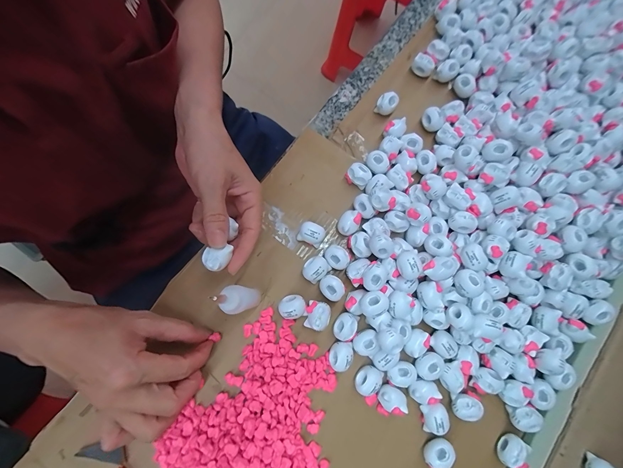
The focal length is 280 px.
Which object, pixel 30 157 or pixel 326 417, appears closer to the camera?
pixel 30 157

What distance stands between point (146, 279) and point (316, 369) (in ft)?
0.882

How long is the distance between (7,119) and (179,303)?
0.598 ft

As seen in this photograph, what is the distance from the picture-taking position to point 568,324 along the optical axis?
10.65 inches

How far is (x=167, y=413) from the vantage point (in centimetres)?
21.6

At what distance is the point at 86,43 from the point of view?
18.6 centimetres

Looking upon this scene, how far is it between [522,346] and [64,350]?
374 millimetres

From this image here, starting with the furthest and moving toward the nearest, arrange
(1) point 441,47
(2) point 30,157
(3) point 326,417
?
(1) point 441,47, (3) point 326,417, (2) point 30,157

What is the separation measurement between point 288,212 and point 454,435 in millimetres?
268

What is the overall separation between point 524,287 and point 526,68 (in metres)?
0.231

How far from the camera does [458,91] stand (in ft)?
1.060

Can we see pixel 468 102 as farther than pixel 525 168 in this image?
Yes

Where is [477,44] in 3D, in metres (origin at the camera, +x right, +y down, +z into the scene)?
(0.193, -0.220, 0.325)

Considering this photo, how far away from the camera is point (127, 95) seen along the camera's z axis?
0.230 meters

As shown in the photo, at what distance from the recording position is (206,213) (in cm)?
23.4

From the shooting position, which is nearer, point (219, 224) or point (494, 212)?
point (219, 224)

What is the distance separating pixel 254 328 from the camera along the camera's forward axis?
0.887ft

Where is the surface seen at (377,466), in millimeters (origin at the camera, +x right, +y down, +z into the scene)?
(60, 213, 257)

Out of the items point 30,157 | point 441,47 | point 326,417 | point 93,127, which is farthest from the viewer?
point 441,47

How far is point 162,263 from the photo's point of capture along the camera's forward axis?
1.296 ft

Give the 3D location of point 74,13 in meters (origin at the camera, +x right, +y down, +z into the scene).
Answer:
(-0.146, -0.136, 0.173)

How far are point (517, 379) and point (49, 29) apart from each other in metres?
0.444

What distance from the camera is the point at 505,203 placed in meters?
0.271
